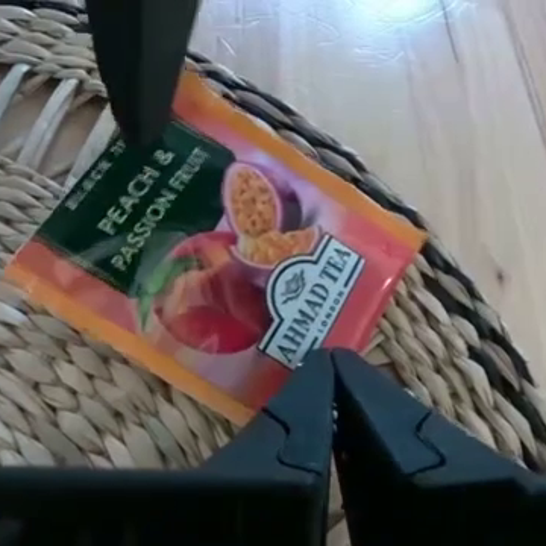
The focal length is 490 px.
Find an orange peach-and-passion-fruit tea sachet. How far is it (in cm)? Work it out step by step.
Position in the image: (213, 255)
Opposite edges: (144, 364), (295, 149)
Size in the image = sqrt((295 - 144)^2 + (364 - 149)^2) = 263 px
Real size: about 6.3 cm
Depth = focal length * real size / size in the image = 490 * 6.3 / 263 = 11.7 cm
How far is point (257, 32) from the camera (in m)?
0.16
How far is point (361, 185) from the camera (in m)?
0.14
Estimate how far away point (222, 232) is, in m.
0.11
